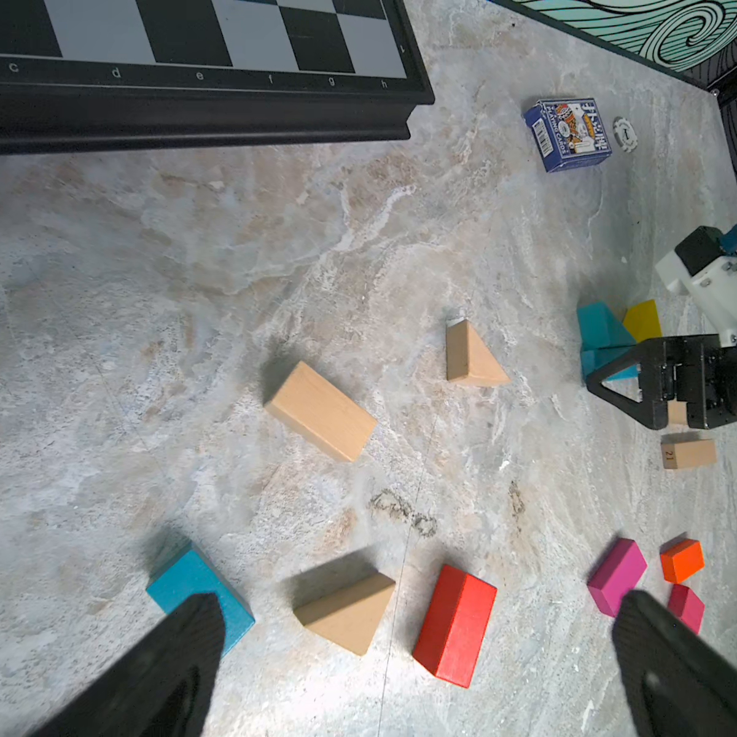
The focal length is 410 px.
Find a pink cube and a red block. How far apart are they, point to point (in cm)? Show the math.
Pink cube: at (616, 577), depth ≈ 35.3 cm
Red block: at (461, 600), depth ≈ 26.5 cm
Gap across the image ≈ 14.5 cm
Depth gap = 35.3 - 26.5 = 8.8 cm
Total distance = sqrt(gap across the image^2 + depth gap^2) = sqrt(14.5^2 + 8.8^2) = 17.0 cm
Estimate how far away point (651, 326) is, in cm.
41.1
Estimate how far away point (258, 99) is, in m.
0.241
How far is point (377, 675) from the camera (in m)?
0.261
